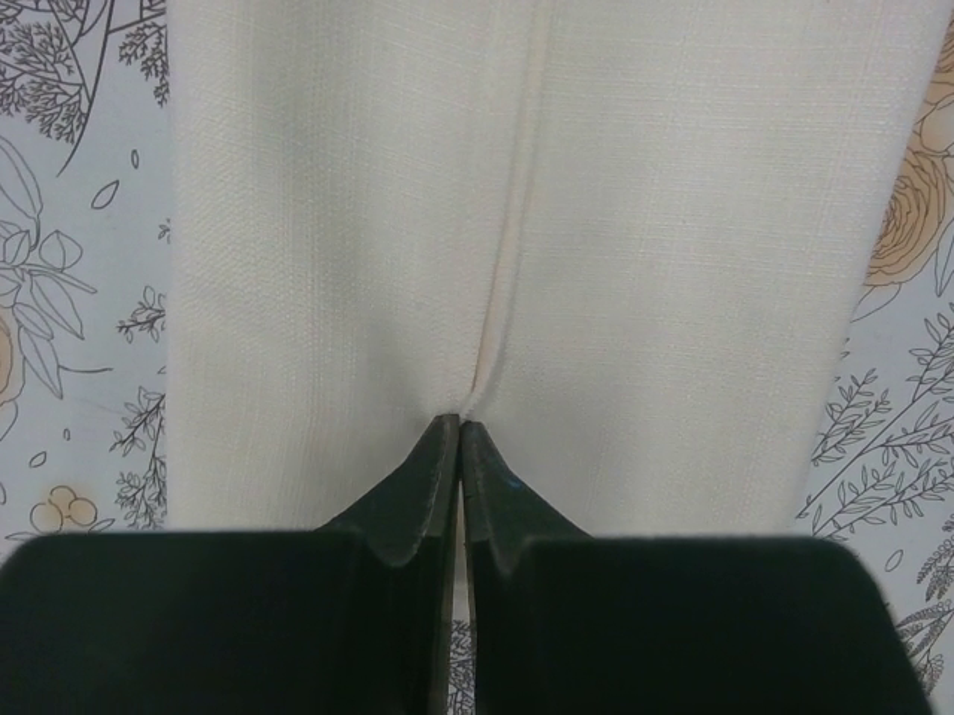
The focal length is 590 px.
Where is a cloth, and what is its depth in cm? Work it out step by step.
Location: (577, 224)
Edges: (173, 266), (865, 266)
Size in pixels = 865 - 173 = 692 px
Physical size: about 16.3 cm
Depth = focal length * physical size / size in pixels = 590 * 16.3 / 692 = 13.9 cm
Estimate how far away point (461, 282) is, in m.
0.14
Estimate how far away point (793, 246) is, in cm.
13.7
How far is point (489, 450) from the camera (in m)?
0.12
